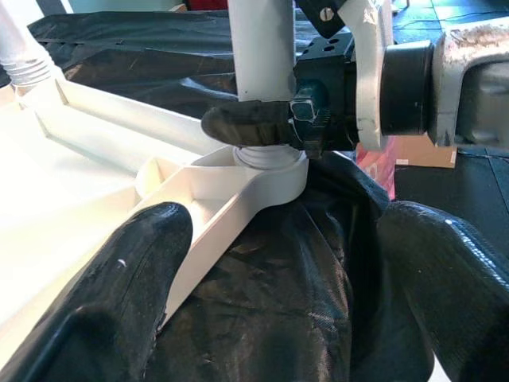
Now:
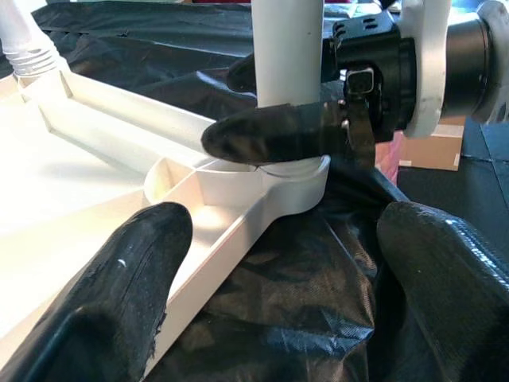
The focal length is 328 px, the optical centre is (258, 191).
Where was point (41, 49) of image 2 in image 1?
[37, 59]
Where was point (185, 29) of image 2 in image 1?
[177, 36]
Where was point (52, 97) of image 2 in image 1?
[48, 104]
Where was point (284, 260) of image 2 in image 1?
[268, 248]
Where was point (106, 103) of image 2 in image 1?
[100, 108]
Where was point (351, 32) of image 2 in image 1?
moved
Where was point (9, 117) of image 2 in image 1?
[7, 125]
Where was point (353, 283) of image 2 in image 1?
[329, 269]
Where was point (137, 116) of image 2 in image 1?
[129, 120]
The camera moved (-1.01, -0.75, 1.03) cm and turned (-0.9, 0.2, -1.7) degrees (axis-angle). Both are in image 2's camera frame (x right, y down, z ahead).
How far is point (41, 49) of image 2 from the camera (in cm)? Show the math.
Match in image 1: (37, 59)
Lens distortion: small
Corrected for the turn = (37, 59) rotated by (0.9, -0.2, 1.7) degrees = (38, 46)
Disparity in x = 38 - 41 = -3 px, too small to triangulate
Depth by eye ≈ 31.2 cm
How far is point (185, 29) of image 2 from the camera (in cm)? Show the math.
Match in image 1: (177, 36)
Lens distortion: small
Corrected for the turn = (177, 36) rotated by (0.9, -0.2, 1.7) degrees = (180, 27)
Disparity in x = 180 - 185 = -5 px, too small to triangulate
Depth by eye ≈ 46.6 cm
